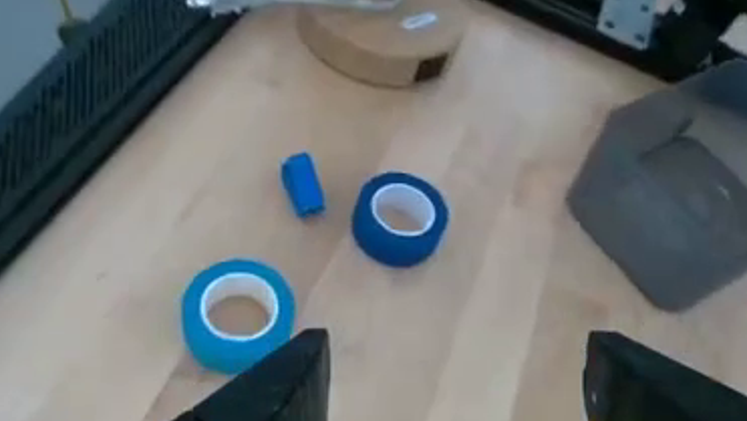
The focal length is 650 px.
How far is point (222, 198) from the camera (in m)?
0.431
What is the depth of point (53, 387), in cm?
34.0
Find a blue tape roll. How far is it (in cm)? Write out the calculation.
Location: (228, 353)
Edges: (188, 345), (282, 279)
Size in the image = √((282 − 188)² + (345 − 279)²) = 115 px
True size ≈ 6.3 cm
Depth = focal length × true size ÷ size in the image = 650 × 6.3 ÷ 115 = 35.6 cm
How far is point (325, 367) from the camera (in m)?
0.099
